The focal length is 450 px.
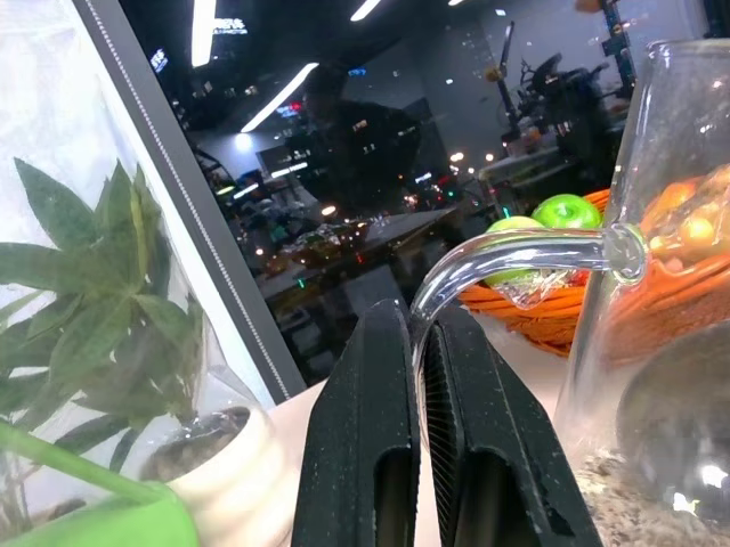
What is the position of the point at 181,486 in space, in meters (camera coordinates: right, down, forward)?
(-0.097, 0.112, 0.236)

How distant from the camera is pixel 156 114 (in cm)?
66.2

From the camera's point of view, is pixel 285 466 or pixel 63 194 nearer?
pixel 63 194

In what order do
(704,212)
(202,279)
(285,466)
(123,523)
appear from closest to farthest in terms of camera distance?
(704,212), (123,523), (285,466), (202,279)

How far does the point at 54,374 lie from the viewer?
0.656 ft

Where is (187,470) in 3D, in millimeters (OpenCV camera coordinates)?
(-96, 106, 242)

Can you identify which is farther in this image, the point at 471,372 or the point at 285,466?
the point at 285,466

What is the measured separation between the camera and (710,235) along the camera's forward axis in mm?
102

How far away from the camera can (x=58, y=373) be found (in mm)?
201

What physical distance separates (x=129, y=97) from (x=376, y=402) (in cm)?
70.4

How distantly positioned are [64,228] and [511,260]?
0.21 m

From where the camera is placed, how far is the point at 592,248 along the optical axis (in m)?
0.09

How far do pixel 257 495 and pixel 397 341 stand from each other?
227 millimetres

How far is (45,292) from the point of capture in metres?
0.20

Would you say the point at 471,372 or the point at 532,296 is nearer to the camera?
the point at 471,372

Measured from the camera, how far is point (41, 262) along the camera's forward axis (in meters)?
0.20

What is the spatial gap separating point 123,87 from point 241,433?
569 mm

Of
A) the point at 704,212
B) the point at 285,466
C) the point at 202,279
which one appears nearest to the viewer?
the point at 704,212

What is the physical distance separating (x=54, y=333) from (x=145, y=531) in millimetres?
101

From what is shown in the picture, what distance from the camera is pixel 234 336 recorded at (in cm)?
68.1

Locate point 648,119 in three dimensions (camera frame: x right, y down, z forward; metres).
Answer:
(0.064, -0.035, 0.100)

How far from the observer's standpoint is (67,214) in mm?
207

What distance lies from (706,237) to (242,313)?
652 millimetres
